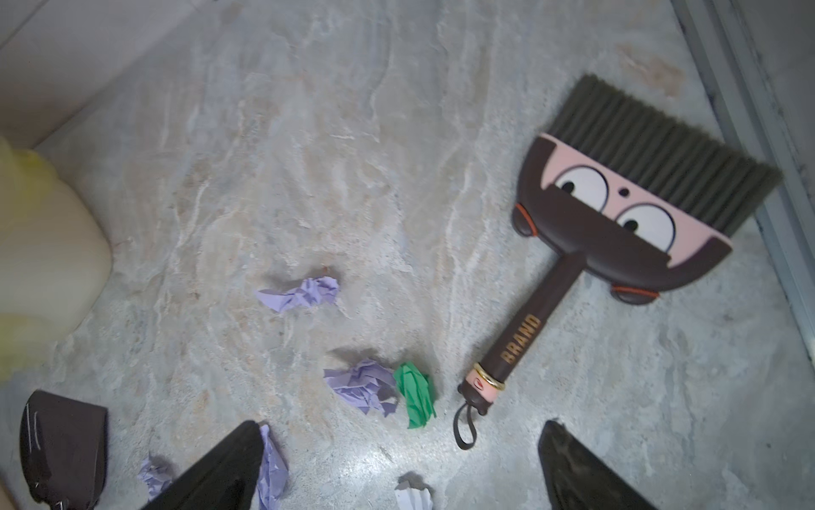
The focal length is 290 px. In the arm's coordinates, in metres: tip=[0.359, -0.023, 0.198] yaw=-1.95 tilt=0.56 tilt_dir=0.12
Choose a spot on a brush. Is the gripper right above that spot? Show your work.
Brush: pixel (618, 239)
Where the gripper would land: (446, 335)
Error right in the picture ≈ 0.134 m
Error up in the picture ≈ 0.078 m
Picture right, in the arm's axes = (cos(yaw), sin(yaw)) = (cos(-1.95), sin(-1.95)) = (-0.370, -0.929)
Picture up, in the arm's axes = (-sin(yaw), cos(yaw)) = (0.929, -0.370)
Move = error right × picture right + error up × picture up = 0.134 × (-0.370, -0.929) + 0.078 × (0.929, -0.370) = (0.023, -0.153) m
New position = tip + move = (0.359, -0.023) + (0.023, -0.153) = (0.382, -0.176) m
Length of the move = √(0.023² + (-0.153)²) = 0.155 m
Lined up (within 0.02 m)? 0.155 ≥ 0.02, so no
